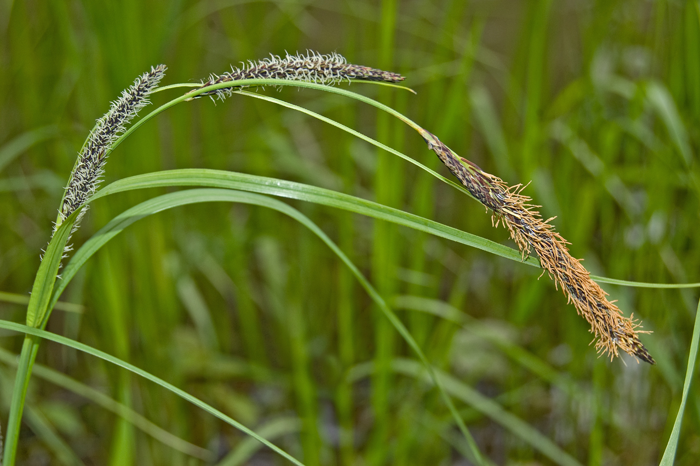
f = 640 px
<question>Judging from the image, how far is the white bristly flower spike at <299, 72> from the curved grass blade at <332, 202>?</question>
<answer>roughly 1.8 cm</answer>
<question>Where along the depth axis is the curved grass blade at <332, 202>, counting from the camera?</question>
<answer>The depth is 8.6 cm.</answer>
